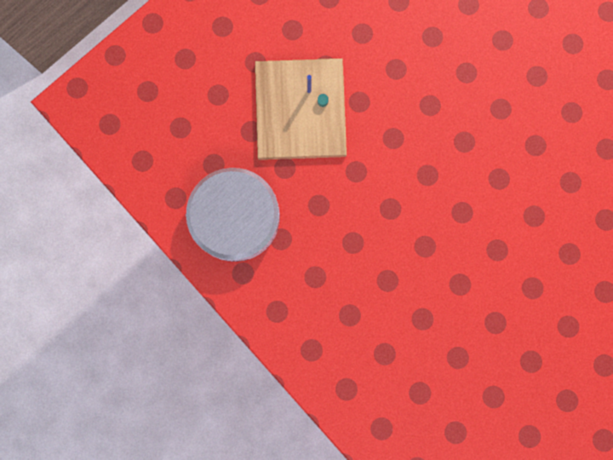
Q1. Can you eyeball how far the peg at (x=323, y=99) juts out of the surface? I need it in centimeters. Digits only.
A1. 0.9

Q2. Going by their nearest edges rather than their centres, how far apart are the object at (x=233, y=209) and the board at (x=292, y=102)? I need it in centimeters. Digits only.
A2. 1.8

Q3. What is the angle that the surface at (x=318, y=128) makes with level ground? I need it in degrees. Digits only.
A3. 0

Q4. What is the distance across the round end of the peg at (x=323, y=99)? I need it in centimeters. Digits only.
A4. 1.1

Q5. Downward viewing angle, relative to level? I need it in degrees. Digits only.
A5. 84

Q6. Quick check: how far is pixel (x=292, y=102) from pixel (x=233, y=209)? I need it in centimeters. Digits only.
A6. 12.2

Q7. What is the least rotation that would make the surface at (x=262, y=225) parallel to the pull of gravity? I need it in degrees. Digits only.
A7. 90

